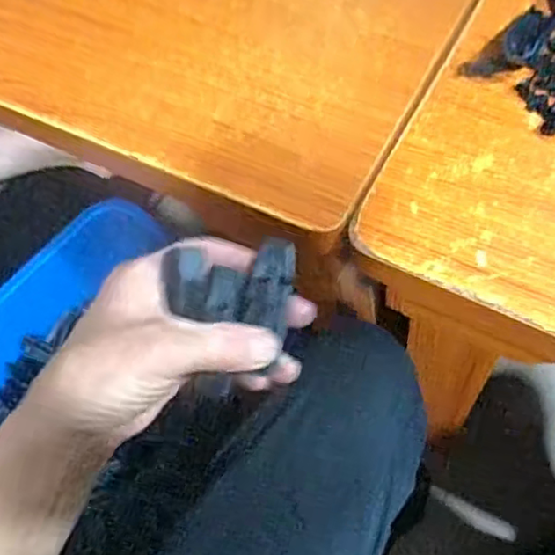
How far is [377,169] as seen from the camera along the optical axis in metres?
0.404

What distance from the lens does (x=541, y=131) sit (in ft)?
1.299

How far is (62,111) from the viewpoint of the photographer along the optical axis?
48.1cm

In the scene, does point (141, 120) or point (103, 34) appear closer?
point (141, 120)

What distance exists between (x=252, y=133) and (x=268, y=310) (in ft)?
0.508

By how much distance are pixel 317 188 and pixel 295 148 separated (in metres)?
0.035

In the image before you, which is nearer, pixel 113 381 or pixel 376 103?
pixel 113 381

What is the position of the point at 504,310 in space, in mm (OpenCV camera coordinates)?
(131, 19, 345)

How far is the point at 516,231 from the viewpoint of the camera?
14.48 inches

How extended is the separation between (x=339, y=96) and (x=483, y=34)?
4.16 inches

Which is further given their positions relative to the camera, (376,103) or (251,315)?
(376,103)

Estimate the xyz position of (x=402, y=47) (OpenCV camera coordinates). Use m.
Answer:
(0.089, -0.156, 0.452)

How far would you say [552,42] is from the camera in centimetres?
42.1

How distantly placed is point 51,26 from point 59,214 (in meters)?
0.387

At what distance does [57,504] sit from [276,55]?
33.4 cm

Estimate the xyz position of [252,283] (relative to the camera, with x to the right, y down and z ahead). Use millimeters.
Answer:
(-12, 5, 329)

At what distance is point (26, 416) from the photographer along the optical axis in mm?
299

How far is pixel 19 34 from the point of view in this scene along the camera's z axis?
0.536 meters

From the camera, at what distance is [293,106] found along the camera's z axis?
442 mm

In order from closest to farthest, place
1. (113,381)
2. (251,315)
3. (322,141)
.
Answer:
(113,381) → (251,315) → (322,141)

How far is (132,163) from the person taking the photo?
0.451 meters

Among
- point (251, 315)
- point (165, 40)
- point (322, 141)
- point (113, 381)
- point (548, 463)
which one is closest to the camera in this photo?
point (113, 381)

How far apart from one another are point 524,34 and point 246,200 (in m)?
0.218
